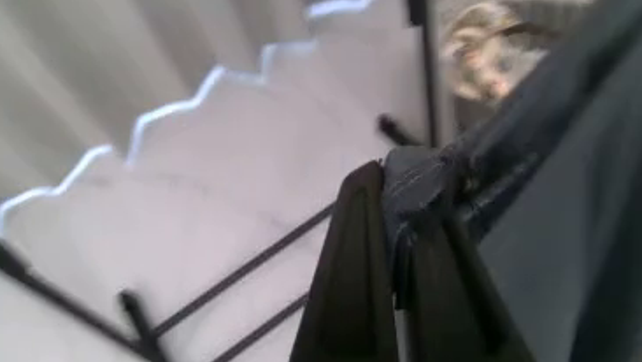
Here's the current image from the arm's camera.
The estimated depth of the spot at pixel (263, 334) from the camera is 117.3 cm.
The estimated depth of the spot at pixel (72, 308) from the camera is 89.4 cm.
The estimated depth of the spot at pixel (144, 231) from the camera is 138.1 cm.
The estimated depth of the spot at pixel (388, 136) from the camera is 135.9 cm.
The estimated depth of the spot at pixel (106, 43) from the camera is 136.2 cm.
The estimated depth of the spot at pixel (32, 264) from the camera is 137.7 cm.
